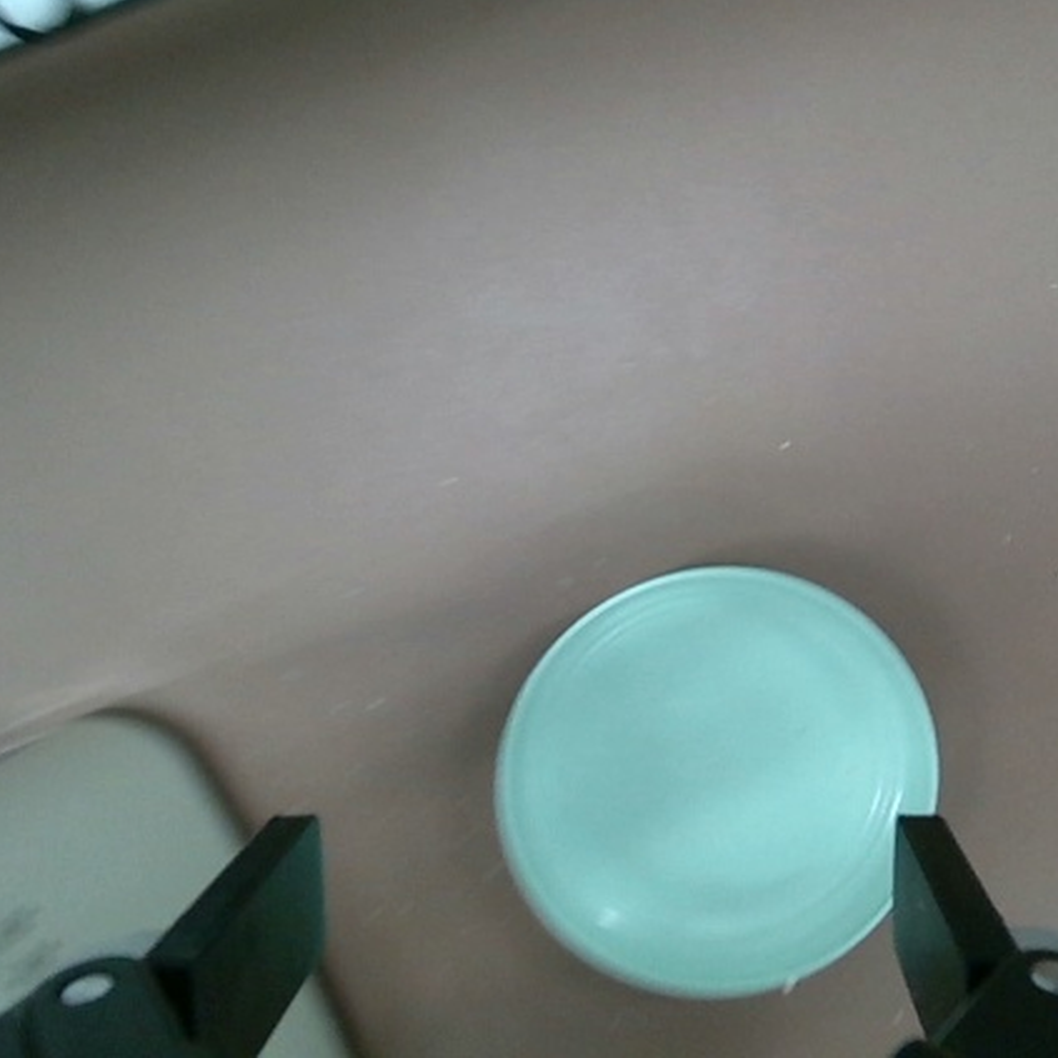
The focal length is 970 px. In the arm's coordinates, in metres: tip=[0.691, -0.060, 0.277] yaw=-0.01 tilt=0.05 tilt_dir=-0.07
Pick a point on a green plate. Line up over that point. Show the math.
Green plate: pixel (716, 771)
Going straight down, the gripper lands at: (623, 546)
Offset right in the picture ≈ 0.040 m
Offset up in the picture ≈ -0.107 m
Picture right, in the arm's axes = (cos(yaw), sin(yaw)) = (cos(-0.01), sin(-0.01)) = (1.000, -0.010)
Picture up, in the arm's axes = (-sin(yaw), cos(yaw)) = (0.010, 1.000)
Move = offset right * picture right + offset up * picture up = 0.040 * (1.000, -0.010) + (-0.107) * (0.010, 1.000) = (0.039, -0.107) m
Target = tip + move = (0.691, -0.060) + (0.039, -0.107) = (0.730, -0.167) m
Distance to move = sqrt(0.039^2 + (-0.107)^2) = 0.114 m
Lined up before moving (within 0.02 m)? 0.114 >= 0.02, so no
